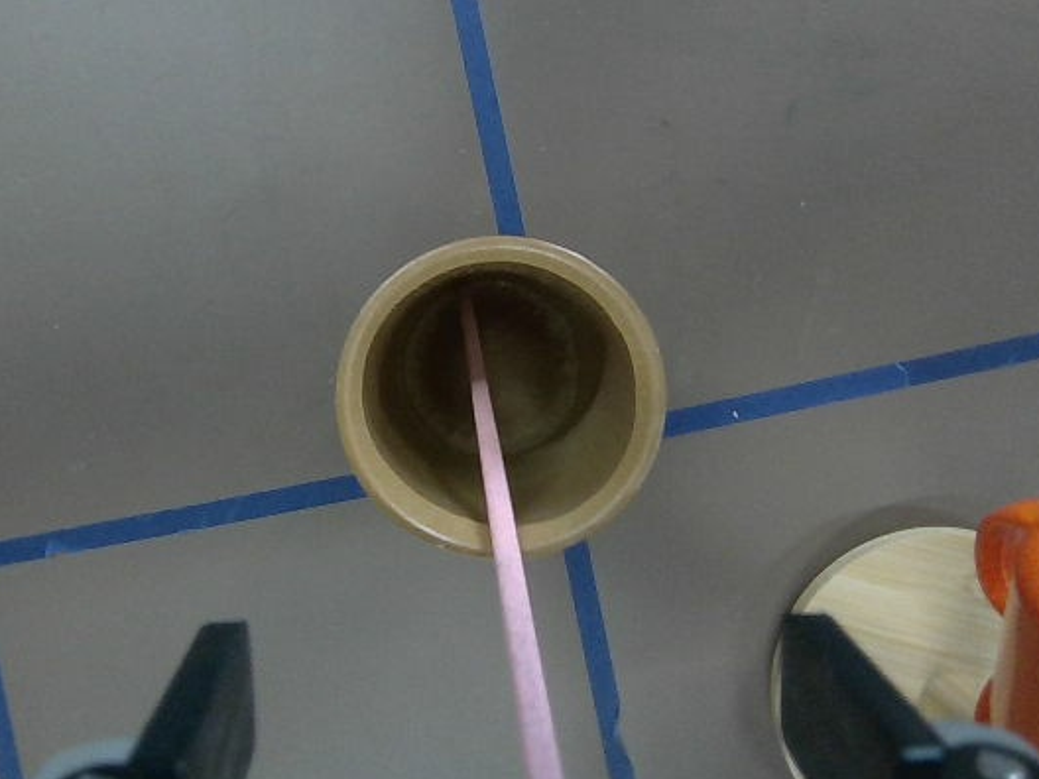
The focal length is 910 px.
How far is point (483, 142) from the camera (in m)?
0.353
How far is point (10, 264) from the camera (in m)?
0.360
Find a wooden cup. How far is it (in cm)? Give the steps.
Location: (361, 412)
Edges: (337, 390), (665, 402)
Size in pixels = sqrt((665 - 337)**2 + (402 - 390)**2) = 328 px
True size ~ 8.1 cm
Distance = focal length * true size / size in pixels = 910 * 8.1 / 328 = 22.5 cm
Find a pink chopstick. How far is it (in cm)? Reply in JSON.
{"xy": [502, 569], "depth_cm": 21.0}
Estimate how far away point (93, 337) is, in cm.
35.9
